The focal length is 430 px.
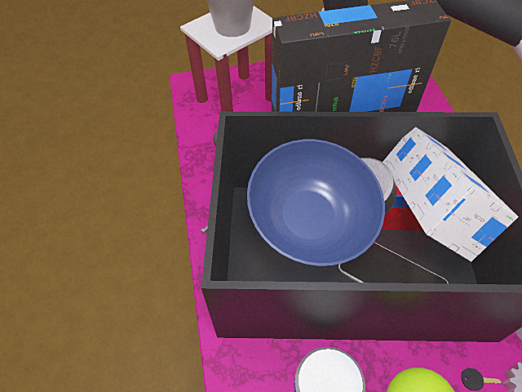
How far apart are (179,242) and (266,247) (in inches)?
43.20

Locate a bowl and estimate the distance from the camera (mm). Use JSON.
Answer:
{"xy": [316, 202], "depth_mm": 560}

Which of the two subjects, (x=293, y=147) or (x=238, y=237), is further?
(x=238, y=237)

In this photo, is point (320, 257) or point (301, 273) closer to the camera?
point (320, 257)

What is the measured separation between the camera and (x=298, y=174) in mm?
566

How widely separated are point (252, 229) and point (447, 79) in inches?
76.28

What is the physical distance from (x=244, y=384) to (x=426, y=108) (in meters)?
0.603

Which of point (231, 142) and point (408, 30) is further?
point (231, 142)

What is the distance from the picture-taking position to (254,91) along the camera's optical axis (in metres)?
0.871

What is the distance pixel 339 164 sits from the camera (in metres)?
0.556

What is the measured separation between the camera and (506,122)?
2.049 m

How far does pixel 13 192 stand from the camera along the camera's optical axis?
1859 mm

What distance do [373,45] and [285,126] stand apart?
156 millimetres

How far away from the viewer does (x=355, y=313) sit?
501 millimetres

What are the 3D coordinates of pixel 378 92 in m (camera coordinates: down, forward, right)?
(-0.145, 0.605, 0.165)

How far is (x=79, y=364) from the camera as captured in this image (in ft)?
4.746

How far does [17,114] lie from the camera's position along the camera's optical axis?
2128 mm

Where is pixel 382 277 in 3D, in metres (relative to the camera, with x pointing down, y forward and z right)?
(0.117, 0.625, 0.176)
